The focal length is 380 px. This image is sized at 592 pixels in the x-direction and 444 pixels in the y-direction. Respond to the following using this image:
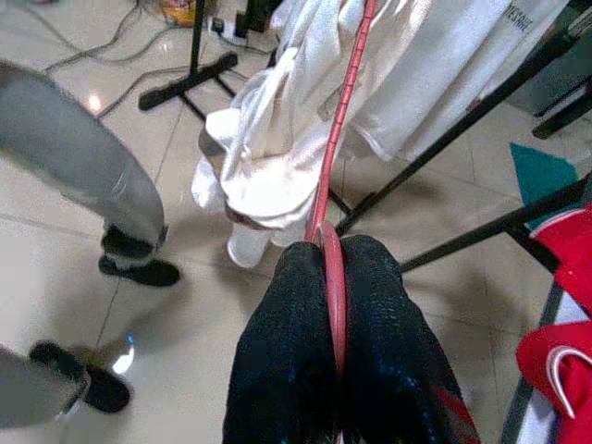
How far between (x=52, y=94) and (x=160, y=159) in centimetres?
67.2

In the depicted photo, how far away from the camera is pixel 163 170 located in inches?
40.19

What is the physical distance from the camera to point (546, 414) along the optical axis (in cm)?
28.2

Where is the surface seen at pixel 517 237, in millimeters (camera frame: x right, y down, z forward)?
(424, 35, 707)

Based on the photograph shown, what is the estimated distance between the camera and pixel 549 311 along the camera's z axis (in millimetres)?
345

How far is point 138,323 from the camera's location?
0.843 metres

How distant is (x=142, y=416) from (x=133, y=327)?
18.4 centimetres

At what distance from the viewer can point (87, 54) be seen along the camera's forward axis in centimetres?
110.6

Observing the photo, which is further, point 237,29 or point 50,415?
point 237,29

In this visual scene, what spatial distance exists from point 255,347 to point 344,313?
0.017 m

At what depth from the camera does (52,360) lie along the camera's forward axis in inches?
19.41

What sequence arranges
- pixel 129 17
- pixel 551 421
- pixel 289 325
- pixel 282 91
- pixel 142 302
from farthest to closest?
pixel 129 17
pixel 142 302
pixel 282 91
pixel 551 421
pixel 289 325

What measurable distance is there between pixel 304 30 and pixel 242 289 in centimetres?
70.7

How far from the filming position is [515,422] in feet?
0.913

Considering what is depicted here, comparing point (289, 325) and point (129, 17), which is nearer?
point (289, 325)

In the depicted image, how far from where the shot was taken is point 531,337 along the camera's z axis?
310 millimetres

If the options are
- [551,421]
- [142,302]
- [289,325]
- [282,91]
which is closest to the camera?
[289,325]

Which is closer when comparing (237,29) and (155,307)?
(155,307)

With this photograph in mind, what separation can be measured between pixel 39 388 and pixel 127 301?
40.8cm

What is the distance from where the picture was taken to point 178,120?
1.108 m

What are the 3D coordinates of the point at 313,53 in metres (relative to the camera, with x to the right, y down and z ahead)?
(0.016, -0.154, 0.345)

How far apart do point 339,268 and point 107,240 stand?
23.79 inches

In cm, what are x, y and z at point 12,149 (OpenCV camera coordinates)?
(-27.4, -6.7, 35.9)
